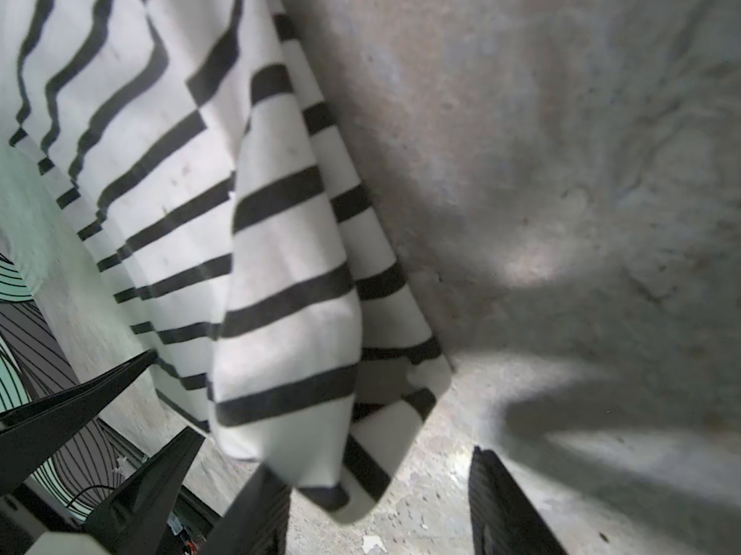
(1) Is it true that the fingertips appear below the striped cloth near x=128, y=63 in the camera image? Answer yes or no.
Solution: Yes
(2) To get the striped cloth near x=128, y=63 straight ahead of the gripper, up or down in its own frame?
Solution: up
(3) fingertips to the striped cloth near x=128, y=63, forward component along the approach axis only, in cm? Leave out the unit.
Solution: 4.7
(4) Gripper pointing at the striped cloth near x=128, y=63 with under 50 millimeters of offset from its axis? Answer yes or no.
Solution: No
